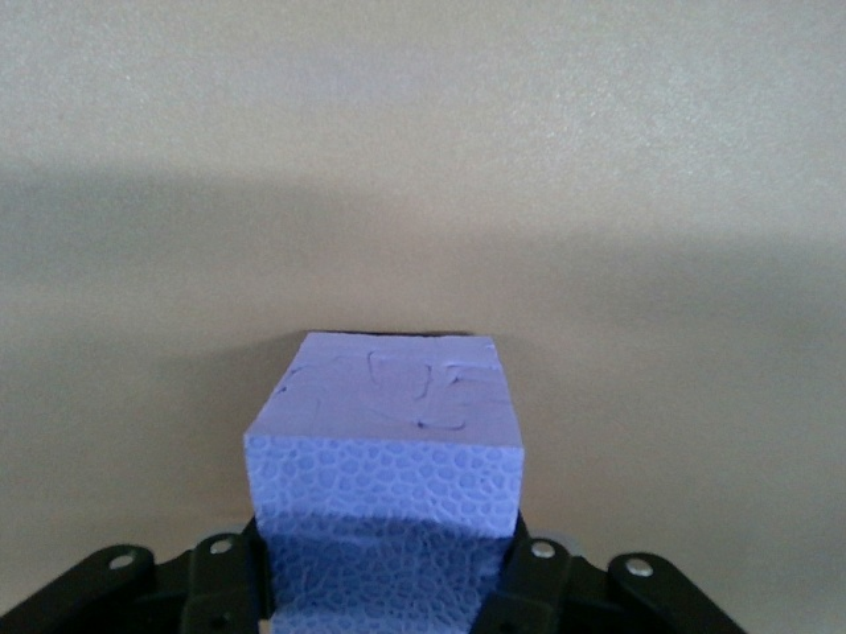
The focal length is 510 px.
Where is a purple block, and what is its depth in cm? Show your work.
Location: (384, 445)
Opposite edges: (250, 483), (520, 483)
Apparent size = 520 − 250 = 270 px
Real size ≈ 5.8 cm
Depth = focal length × real size ÷ apparent size = 510 × 5.8 ÷ 270 = 11.0 cm
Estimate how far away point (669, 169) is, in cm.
15.8
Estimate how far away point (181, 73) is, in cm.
14.2
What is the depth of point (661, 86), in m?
0.151
